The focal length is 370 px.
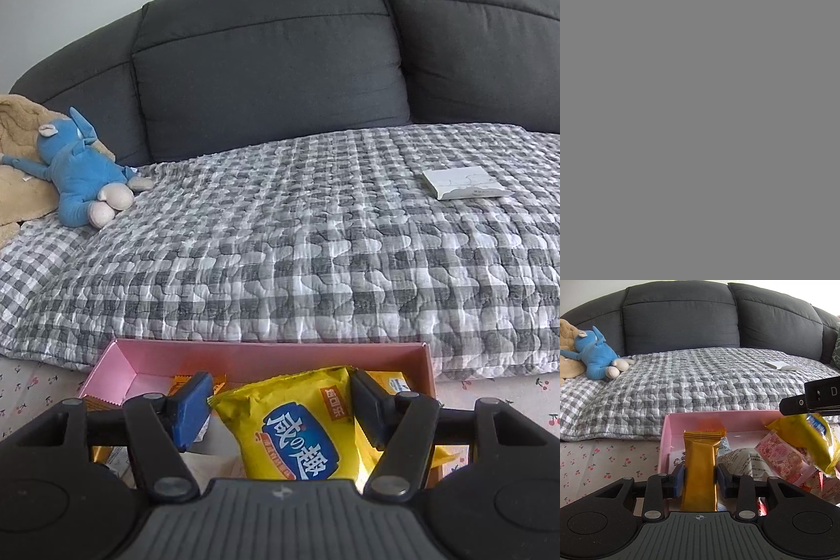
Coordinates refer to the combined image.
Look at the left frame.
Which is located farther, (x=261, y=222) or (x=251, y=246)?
(x=261, y=222)

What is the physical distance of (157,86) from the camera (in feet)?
2.269

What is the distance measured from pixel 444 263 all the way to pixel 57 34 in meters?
1.272

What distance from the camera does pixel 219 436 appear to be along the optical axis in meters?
0.249

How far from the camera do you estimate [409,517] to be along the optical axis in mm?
46

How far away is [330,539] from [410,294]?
240 millimetres

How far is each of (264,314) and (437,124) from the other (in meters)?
0.536

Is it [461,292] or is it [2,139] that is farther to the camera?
[2,139]

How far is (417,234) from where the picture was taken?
290 millimetres

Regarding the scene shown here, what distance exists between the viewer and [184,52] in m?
0.662

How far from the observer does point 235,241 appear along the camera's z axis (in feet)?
1.184

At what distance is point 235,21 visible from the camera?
0.632 meters

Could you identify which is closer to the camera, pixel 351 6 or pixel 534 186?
pixel 534 186

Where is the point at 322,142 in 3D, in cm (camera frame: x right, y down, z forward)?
(7.3, -23.8, 60.4)

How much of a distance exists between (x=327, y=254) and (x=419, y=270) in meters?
0.076

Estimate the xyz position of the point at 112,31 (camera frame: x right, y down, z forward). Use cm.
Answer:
(-43.9, -65.7, 73.2)

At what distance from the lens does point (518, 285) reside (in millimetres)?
242
